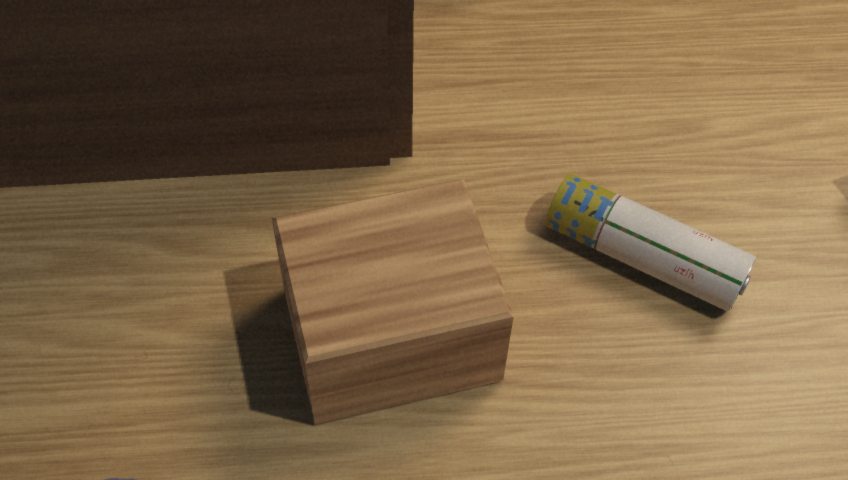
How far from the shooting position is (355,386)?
33.4cm

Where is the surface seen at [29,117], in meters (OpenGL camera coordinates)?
(-0.135, 0.042, -0.371)

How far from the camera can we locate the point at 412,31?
1.174 feet

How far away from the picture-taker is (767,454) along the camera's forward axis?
13.63 inches

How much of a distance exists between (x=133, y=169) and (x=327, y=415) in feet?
0.406

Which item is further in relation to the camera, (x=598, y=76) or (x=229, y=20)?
(x=598, y=76)

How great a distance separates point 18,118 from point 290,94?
0.093m

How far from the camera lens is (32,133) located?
378 millimetres

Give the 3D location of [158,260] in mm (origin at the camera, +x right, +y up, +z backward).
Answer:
(-94, -7, -384)

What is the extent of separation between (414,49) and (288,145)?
7.9 cm

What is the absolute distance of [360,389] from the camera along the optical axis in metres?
0.336

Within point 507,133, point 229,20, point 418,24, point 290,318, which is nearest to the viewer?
point 229,20

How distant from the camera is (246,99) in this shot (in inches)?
14.69

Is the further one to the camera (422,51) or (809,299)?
(422,51)

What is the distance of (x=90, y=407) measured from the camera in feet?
1.154

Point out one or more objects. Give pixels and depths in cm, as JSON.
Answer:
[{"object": "battery", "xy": [650, 241], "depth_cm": 36.9}]

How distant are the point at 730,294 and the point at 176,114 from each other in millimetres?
198

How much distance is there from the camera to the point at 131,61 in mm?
353
